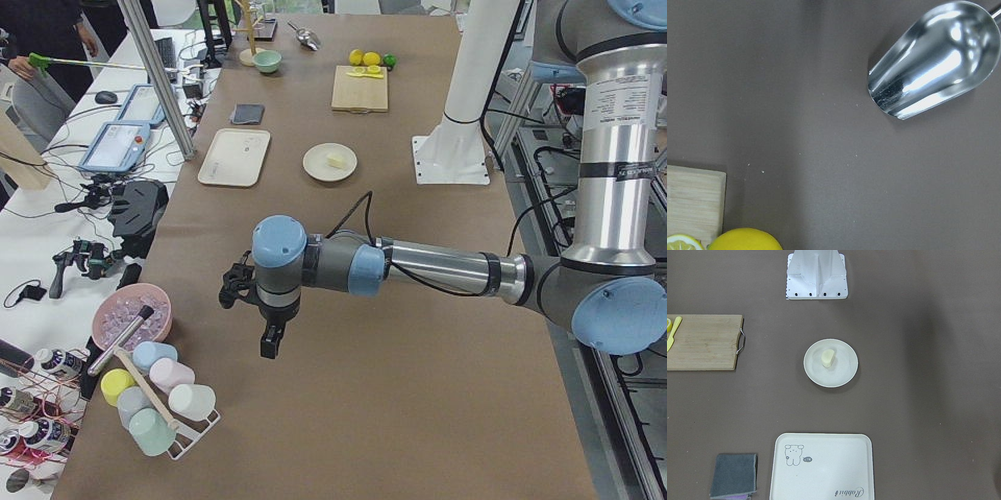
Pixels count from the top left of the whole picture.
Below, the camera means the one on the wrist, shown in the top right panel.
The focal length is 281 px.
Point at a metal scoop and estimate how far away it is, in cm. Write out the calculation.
Position in the image: (934, 56)
Endpoints: (937, 6), (977, 85)
Span in the image = sqrt((977 - 937)^2 + (85 - 6)^2) = 89 px
Physical span: about 9.7 cm
Distance from the camera = focal length * physical span / span in the image = 281 * 9.7 / 89 = 30.6 cm
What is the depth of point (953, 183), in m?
0.358
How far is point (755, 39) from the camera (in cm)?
33.0
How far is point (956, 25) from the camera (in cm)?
30.8
